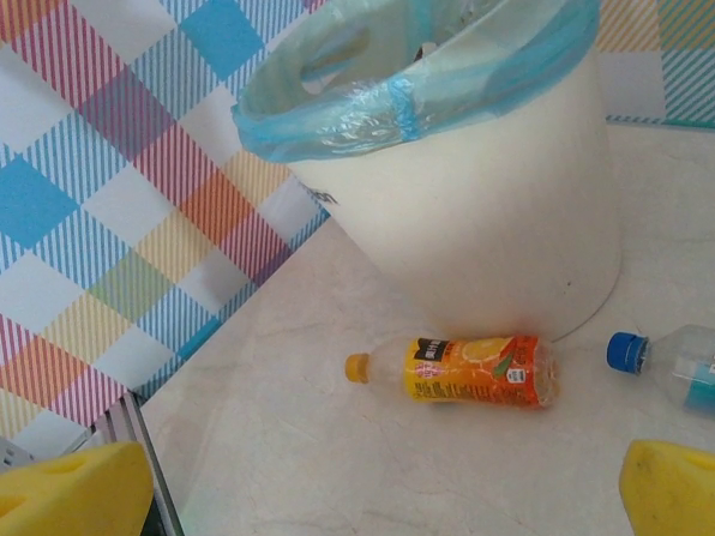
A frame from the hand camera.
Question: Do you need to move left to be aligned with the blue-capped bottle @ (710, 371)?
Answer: No.

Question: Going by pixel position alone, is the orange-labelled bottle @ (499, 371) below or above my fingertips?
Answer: Above.

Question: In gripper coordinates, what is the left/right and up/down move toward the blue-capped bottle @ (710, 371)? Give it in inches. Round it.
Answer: Right by 9 inches / down by 4 inches.

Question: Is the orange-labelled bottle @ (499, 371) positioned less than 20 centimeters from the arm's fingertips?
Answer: No.

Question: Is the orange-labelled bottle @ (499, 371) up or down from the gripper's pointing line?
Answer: Down.

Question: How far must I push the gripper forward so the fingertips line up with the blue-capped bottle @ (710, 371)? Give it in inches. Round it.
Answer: 7 inches.

